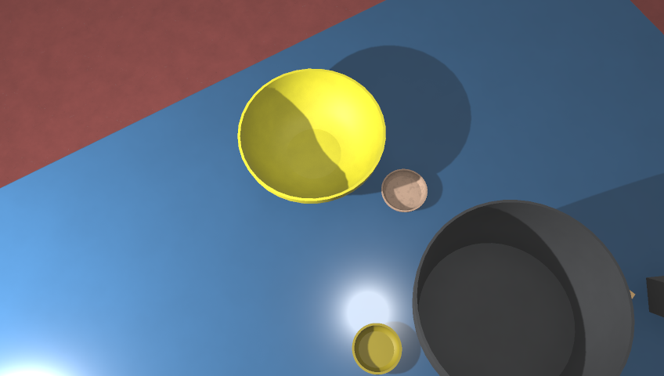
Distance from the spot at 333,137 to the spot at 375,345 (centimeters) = 26
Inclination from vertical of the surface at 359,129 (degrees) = 44
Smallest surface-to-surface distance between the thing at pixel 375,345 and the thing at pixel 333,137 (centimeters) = 14
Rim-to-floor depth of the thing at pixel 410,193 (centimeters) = 1
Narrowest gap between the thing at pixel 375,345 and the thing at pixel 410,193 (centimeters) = 14
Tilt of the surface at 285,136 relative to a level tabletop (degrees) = 13
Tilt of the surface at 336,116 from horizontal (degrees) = 37
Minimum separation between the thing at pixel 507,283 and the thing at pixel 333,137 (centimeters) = 10
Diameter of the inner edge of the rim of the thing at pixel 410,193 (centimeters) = 5
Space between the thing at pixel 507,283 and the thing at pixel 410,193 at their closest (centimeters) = 6
